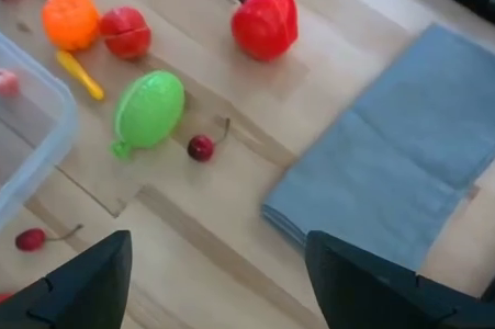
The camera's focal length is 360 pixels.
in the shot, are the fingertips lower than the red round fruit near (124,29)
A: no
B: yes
B
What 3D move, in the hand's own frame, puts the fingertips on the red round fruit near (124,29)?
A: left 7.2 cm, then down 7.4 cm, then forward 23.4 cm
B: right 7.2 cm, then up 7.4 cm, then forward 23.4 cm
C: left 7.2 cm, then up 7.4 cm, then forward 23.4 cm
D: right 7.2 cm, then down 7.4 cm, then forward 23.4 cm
C
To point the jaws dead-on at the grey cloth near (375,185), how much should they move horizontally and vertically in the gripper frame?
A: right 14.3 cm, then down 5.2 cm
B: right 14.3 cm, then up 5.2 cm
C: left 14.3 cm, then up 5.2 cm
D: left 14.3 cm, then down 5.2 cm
A
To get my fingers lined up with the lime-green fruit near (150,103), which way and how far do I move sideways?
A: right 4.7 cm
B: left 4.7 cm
B
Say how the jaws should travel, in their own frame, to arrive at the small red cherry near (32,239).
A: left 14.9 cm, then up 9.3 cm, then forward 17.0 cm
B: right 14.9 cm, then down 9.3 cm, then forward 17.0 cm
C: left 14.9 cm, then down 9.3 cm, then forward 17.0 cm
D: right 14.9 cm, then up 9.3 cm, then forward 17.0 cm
C
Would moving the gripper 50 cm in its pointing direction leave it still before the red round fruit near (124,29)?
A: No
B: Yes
A
